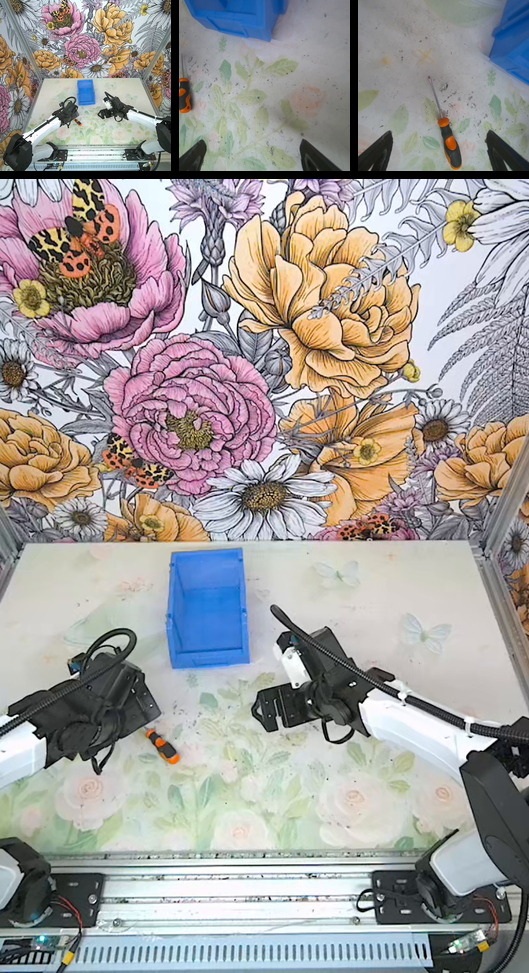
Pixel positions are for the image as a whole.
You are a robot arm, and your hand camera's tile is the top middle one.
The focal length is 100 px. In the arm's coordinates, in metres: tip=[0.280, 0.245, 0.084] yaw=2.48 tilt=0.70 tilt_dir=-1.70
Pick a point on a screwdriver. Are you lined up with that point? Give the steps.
Screwdriver: at (184, 94)
Spot straight below the gripper: (268, 126)
Offset right in the image ≈ -0.194 m
Offset up in the image ≈ 0.054 m
Image right, in the arm's axes = (cos(yaw), sin(yaw)) = (cos(2.48), sin(2.48)) = (-0.789, 0.614)
Image up, in the arm's axes = (-sin(yaw), cos(yaw)) = (-0.614, -0.789)
Move = offset right · image right + offset up · image up = -0.194 · (-0.789, 0.614) + 0.054 · (-0.614, -0.789) = (0.120, -0.162) m
Target = tip + move = (0.280, 0.245) + (0.120, -0.162) = (0.400, 0.083) m
Distance to move = √(0.120² + (-0.162)²) = 0.202 m
Lined up (within 0.02 m)? 0.202 ≥ 0.02, so no
